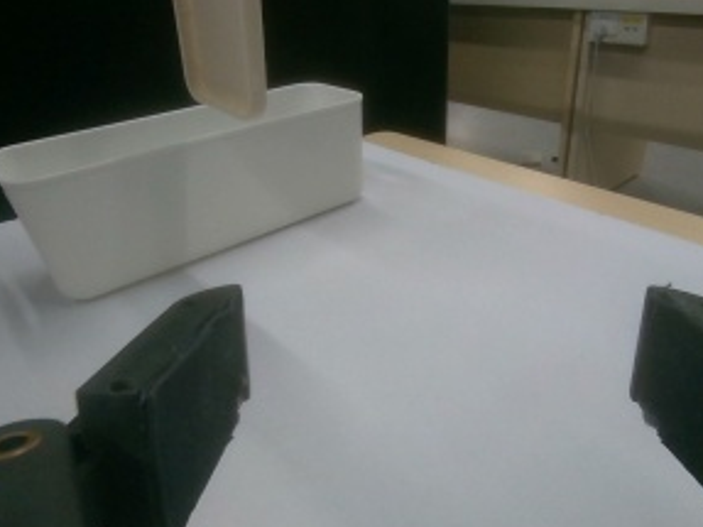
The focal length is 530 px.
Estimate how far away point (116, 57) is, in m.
0.862
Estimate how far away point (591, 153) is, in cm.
188.1
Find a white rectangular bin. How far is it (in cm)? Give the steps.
Position in the image: (140, 194)
Edges: (25, 227), (361, 155)
Size in pixels = sqrt((361 - 25)^2 + (227 - 155)^2) = 344 px
Physical size ≈ 25.6 cm
Distance from the camera = focal length * physical size / size in pixels = 530 * 25.6 / 344 = 39.4 cm
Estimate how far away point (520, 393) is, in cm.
27.9
